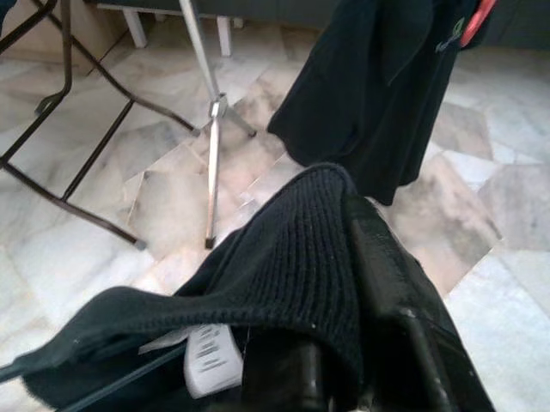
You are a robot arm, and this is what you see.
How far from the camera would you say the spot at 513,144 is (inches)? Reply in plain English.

The spot at 513,144 is at a depth of 44.1 inches.

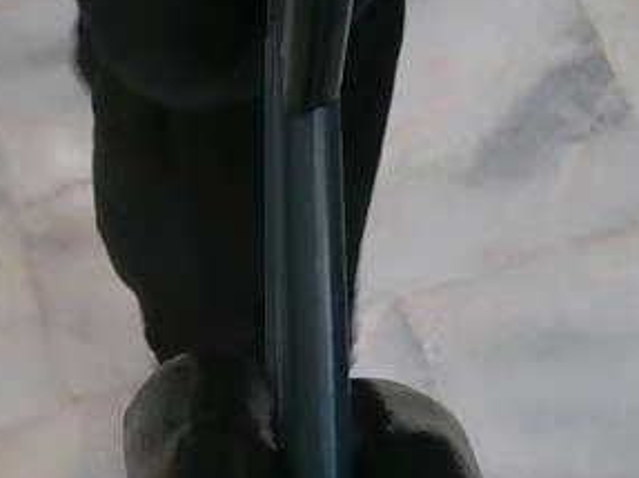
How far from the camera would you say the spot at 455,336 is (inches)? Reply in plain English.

The spot at 455,336 is at a depth of 31.6 inches.

